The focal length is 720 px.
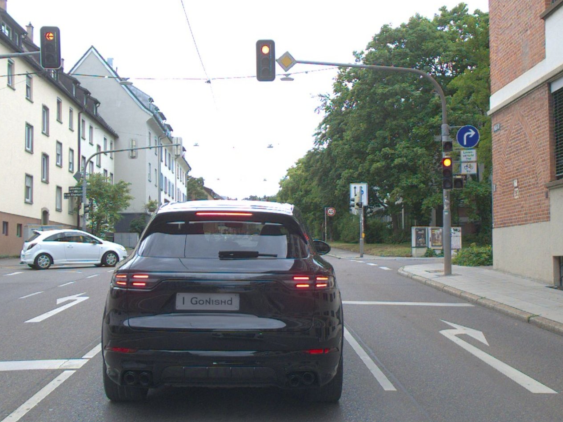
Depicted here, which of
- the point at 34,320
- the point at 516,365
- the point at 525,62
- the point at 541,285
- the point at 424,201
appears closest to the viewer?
the point at 516,365

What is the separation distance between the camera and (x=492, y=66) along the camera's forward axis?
20.0 m

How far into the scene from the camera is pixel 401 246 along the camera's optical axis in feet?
142

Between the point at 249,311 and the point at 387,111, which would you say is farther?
the point at 387,111

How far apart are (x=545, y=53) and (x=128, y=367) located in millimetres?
14119

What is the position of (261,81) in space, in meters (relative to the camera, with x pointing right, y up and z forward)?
(-0.53, 3.33, 19.34)

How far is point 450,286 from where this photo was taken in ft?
53.8

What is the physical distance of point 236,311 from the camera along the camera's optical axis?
17.4 feet

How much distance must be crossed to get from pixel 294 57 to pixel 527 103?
6.15 m

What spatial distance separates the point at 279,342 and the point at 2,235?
35.8 metres

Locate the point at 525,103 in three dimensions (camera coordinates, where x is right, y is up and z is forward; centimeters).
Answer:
(596, 251, 1758)

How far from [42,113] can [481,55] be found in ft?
96.9

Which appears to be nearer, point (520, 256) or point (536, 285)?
point (536, 285)

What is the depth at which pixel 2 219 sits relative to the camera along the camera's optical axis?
37.8 meters

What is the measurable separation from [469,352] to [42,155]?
40.4 meters

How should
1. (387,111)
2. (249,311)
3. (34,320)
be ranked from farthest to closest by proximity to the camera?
(387,111) → (34,320) → (249,311)

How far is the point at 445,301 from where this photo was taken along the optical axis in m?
14.4

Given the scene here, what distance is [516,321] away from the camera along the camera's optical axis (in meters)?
11.5

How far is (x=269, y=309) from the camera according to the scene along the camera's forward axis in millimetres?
5297

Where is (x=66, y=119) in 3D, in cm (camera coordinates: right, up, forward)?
(-1528, 620, 5103)

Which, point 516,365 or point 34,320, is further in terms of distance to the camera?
point 34,320

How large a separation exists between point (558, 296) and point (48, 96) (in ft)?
129

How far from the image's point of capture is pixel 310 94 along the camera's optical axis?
55.9 m
